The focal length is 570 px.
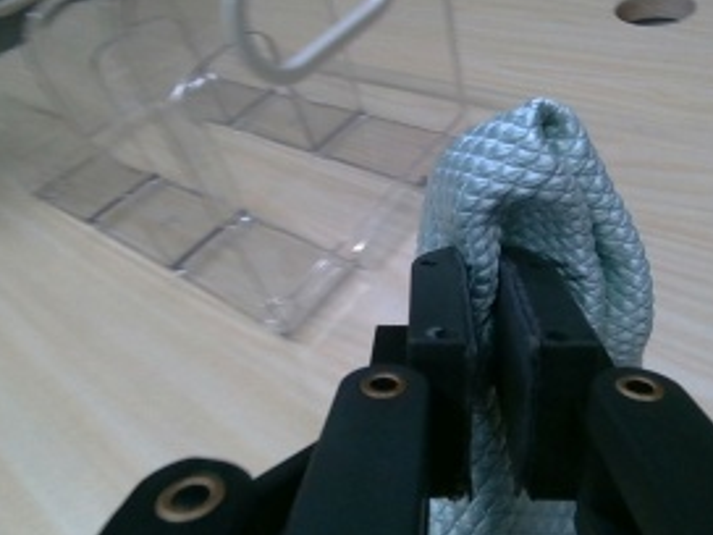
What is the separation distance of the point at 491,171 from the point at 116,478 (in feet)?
0.624

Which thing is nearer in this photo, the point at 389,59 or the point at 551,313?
the point at 551,313

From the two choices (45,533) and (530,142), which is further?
(45,533)

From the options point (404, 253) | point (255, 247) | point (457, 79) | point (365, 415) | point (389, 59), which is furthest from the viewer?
point (389, 59)

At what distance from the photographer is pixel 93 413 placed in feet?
0.797

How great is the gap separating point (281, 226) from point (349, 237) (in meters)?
0.040

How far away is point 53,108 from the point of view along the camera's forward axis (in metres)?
0.469

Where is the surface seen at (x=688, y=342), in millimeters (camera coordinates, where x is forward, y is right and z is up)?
(187, 115, -26)

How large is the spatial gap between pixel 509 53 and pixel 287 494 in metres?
0.345

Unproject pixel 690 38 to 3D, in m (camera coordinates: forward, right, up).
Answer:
(0.311, 0.197, 0.135)

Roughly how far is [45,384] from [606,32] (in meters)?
0.358

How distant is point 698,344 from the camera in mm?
185

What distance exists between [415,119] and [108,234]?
0.182m

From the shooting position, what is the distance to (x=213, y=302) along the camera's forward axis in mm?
268

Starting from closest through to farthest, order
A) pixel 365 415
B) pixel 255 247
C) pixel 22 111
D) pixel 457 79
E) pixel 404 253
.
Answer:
pixel 365 415, pixel 404 253, pixel 255 247, pixel 457 79, pixel 22 111

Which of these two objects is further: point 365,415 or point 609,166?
point 609,166

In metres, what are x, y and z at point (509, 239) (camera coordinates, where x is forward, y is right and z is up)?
(0.099, 0.027, 0.005)

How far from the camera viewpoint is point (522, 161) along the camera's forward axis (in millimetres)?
90

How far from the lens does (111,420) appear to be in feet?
0.779

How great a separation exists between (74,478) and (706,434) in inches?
8.91

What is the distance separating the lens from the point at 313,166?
12.65 inches

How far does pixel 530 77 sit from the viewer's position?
0.326m

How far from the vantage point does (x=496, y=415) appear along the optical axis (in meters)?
0.093
